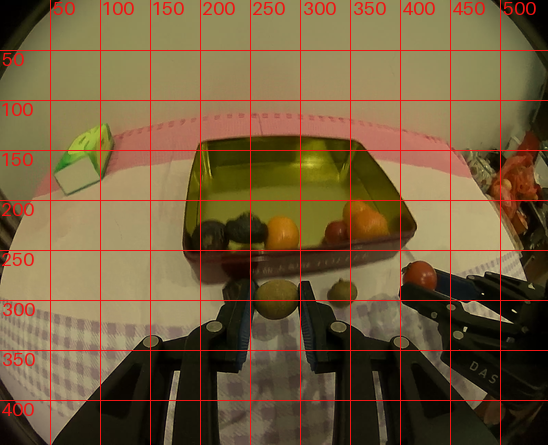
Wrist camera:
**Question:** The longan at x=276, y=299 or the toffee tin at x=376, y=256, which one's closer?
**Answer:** longan

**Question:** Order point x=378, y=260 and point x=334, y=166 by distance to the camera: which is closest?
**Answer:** point x=378, y=260

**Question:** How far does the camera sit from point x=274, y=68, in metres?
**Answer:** 0.33

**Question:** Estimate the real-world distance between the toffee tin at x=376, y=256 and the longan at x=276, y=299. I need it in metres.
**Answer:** 0.15

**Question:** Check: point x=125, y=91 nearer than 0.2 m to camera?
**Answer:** no

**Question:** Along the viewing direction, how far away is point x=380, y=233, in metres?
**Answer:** 0.18

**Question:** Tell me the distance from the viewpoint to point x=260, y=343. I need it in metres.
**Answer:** 0.16

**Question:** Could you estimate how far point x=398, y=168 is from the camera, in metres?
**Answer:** 0.34

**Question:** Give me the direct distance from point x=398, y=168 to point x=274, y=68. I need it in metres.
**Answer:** 0.31

